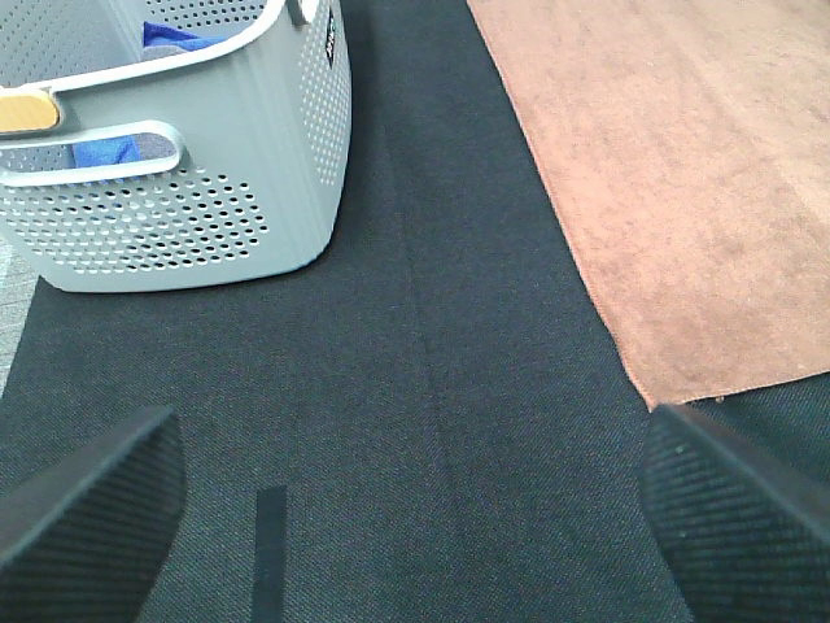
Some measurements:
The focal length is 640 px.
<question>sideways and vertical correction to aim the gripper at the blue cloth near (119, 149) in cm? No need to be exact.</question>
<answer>20 to the left, 0 up</answer>
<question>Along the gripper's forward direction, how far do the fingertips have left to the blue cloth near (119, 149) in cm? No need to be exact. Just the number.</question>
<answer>35</answer>
